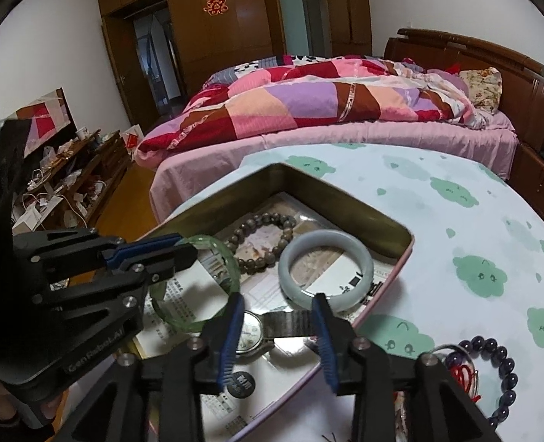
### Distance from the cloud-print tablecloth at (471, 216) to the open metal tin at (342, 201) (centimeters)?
About 16.6 cm.

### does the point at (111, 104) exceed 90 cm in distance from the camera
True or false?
True.

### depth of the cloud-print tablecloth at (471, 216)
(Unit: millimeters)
About 191 mm.

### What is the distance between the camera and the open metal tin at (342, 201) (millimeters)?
About 185 mm.

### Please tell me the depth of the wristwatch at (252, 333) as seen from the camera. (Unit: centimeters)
About 14.5 cm.

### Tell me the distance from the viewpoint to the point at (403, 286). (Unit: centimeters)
About 15.9 cm.

